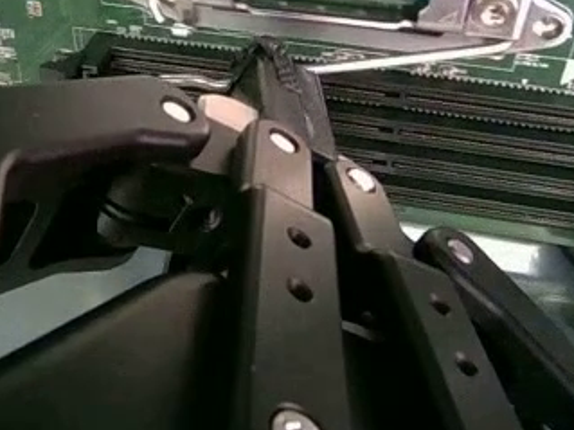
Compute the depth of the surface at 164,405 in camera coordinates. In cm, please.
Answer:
Around 7.2 centimetres.
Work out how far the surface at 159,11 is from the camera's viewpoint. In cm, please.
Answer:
15.9 centimetres.
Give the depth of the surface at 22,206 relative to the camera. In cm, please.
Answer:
Depth: 9.6 centimetres.
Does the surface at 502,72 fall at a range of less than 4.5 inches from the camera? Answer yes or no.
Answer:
no
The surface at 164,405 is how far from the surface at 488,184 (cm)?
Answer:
Somewhere around 13.0 centimetres.
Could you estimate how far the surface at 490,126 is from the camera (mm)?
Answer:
I'd say 172 millimetres.
